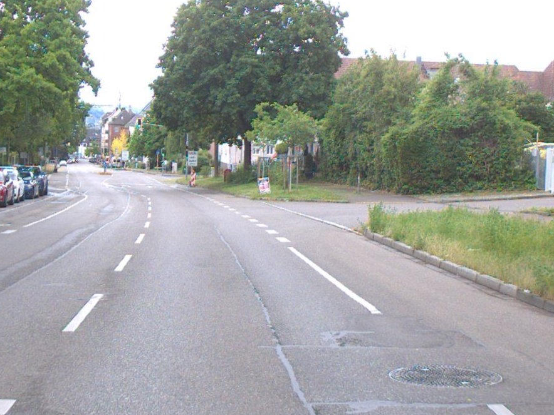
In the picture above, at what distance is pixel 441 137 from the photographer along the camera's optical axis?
48121 millimetres

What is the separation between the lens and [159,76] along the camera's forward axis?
69.4 metres

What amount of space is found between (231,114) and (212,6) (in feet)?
29.4

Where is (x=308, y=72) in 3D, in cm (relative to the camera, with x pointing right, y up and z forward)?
(218, 912, 7160)

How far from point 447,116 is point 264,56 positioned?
28208 millimetres

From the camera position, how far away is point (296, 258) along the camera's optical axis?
18.1 meters

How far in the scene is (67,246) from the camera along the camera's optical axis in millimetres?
20425

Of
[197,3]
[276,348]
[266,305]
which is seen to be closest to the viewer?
[276,348]

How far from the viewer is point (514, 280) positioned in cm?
1376

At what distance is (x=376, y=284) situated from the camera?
1428 centimetres

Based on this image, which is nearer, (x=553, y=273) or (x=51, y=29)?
(x=553, y=273)

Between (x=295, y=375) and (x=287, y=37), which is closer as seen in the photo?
(x=295, y=375)

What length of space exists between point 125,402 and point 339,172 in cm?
5791

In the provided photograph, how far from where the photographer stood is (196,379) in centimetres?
750

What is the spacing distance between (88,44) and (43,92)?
364 inches

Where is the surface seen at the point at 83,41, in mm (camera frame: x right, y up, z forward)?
(-12286, 10054, 63689)

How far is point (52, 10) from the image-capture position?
5704 centimetres

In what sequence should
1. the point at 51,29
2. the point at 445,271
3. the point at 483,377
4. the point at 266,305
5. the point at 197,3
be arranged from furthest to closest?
1. the point at 197,3
2. the point at 51,29
3. the point at 445,271
4. the point at 266,305
5. the point at 483,377

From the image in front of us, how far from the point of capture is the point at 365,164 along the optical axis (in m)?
57.1

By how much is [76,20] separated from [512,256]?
49059 mm

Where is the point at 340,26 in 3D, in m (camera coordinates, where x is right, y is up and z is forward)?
(4.63, 12.52, 73.30)

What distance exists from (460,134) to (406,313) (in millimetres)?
38778

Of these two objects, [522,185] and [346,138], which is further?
[346,138]
